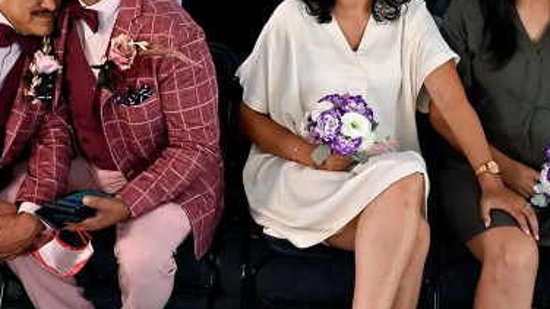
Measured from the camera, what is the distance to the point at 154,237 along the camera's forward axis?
3.62m

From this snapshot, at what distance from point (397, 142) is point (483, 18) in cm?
52

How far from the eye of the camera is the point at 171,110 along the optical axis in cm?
373

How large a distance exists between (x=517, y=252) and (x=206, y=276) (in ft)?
4.74

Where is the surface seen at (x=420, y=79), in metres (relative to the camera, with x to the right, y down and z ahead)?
(0.50, -0.26, 3.93)

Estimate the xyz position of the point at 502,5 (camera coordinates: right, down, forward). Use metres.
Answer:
(0.78, -0.51, 3.96)

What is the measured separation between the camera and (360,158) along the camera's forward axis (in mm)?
3688

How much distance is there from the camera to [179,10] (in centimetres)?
382

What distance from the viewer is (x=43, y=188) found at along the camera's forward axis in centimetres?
371

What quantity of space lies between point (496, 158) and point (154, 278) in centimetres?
124

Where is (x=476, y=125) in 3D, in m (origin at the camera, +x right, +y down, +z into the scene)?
(0.67, -0.10, 3.85)

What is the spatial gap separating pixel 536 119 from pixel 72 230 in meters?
1.61

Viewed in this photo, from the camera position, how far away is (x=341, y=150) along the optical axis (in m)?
3.61

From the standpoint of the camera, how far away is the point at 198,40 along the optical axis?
148 inches

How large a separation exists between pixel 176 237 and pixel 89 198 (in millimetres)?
306

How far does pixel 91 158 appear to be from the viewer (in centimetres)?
395

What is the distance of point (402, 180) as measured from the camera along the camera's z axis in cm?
360

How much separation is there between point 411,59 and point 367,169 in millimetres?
486
